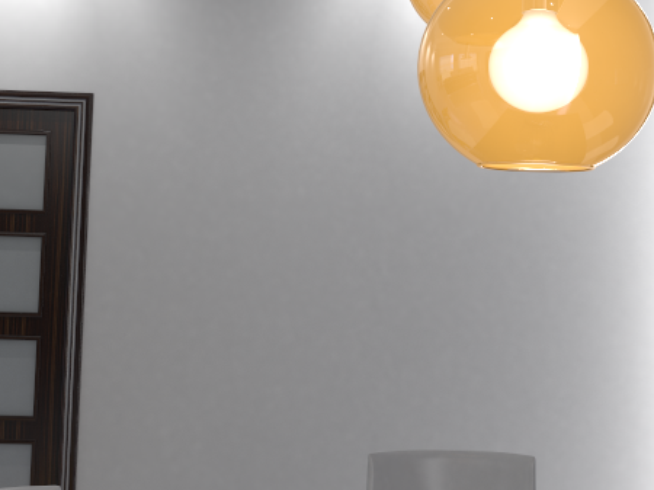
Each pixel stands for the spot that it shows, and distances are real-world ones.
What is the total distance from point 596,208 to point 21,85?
8.56ft

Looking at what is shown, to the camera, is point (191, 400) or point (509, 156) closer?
point (509, 156)

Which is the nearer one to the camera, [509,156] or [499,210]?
[509,156]

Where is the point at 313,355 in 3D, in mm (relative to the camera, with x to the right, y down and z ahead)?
(-57, 486, 5749)

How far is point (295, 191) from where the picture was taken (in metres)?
5.76

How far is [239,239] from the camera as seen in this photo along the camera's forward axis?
5.76 meters

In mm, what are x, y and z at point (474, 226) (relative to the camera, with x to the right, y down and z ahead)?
(660, -84, 5735)

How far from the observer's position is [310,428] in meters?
5.75

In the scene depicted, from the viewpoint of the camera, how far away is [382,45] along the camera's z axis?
5750 mm

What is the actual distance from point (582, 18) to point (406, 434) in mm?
4186

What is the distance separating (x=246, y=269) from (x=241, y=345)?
332 millimetres

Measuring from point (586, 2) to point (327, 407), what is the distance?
4.17 m

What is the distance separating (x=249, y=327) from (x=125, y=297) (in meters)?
0.55

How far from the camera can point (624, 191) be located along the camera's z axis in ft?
18.8

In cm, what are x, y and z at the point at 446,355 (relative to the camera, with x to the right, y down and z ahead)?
(53, 49, 574)

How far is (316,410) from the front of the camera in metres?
5.75

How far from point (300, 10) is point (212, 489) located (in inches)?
84.4

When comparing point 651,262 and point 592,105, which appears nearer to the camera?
point 592,105

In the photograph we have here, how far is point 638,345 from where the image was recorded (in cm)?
571

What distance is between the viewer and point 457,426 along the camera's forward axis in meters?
5.73

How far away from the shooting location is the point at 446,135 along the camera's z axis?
1857 millimetres
